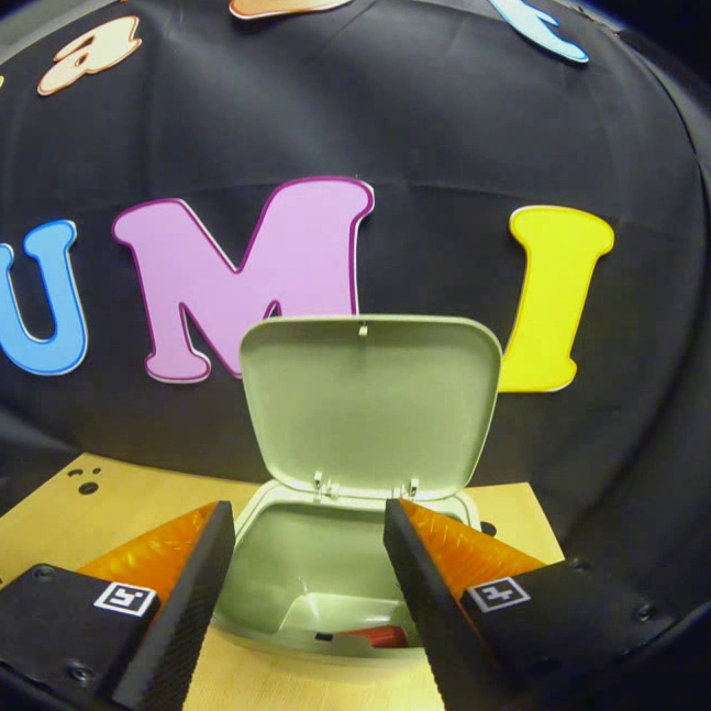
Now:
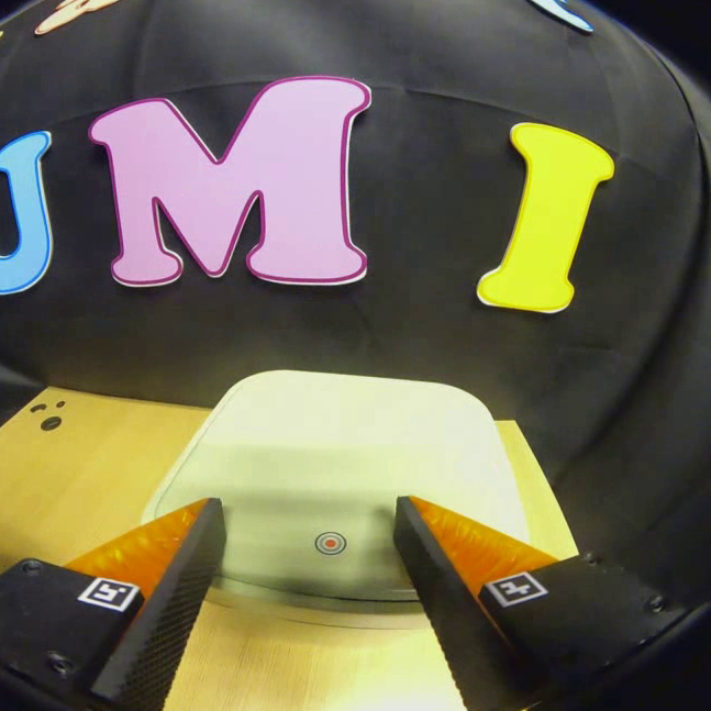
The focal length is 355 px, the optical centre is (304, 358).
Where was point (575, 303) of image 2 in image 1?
[578, 379]
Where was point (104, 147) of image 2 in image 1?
[129, 248]
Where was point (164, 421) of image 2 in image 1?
[197, 490]
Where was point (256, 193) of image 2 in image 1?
[274, 303]
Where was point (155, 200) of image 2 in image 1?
[181, 305]
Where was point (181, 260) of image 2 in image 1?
[209, 362]
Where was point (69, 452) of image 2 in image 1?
[107, 514]
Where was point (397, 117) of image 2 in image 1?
[400, 215]
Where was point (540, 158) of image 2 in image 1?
[539, 245]
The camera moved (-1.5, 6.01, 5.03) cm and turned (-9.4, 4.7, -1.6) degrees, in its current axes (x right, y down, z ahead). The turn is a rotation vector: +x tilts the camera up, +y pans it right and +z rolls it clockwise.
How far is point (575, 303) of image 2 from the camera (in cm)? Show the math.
In image 1: (578, 379)
Lens distortion: too large to triangulate
Depth ~ 39.0 cm
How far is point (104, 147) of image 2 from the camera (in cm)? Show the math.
In image 1: (129, 248)
Lens distortion: too large to triangulate
Depth ~ 31.1 cm
